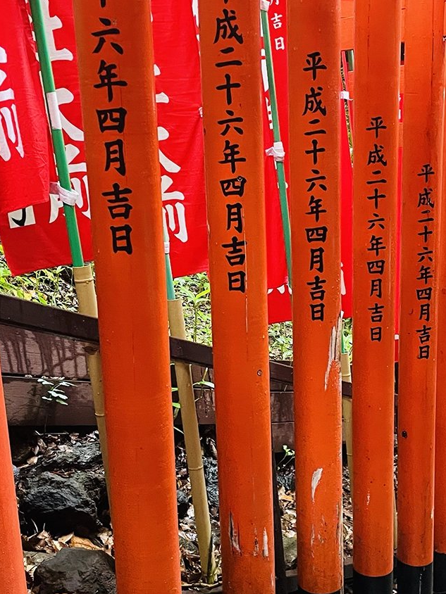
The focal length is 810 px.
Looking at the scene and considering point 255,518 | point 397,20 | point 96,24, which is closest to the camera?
point 96,24

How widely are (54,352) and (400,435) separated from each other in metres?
2.06

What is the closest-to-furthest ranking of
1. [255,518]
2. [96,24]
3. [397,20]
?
1. [96,24]
2. [255,518]
3. [397,20]

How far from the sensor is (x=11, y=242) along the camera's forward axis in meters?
3.41

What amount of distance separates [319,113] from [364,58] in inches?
24.8

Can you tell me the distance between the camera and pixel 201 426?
16.8ft

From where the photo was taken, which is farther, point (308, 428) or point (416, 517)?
point (416, 517)

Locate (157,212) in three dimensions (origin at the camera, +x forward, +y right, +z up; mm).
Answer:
(2625, -208, 268)

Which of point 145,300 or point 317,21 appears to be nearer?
point 145,300

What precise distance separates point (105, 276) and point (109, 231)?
0.14m

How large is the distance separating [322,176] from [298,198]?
0.46 feet

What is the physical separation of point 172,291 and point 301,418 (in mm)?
795

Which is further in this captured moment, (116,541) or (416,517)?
(416,517)

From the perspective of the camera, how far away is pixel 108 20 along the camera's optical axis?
2.51 meters

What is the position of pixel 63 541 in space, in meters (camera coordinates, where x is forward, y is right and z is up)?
(3.94, -0.77, -1.19)

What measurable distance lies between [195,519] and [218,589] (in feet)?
1.02

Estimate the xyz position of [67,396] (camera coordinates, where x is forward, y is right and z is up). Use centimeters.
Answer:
(390, -74, -48)

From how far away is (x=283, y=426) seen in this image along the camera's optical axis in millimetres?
5427

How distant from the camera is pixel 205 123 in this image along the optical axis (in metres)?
3.11

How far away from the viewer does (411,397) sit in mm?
4476

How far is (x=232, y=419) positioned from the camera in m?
3.09

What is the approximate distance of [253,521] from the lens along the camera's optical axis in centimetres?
308

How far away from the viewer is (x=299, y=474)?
11.8 feet
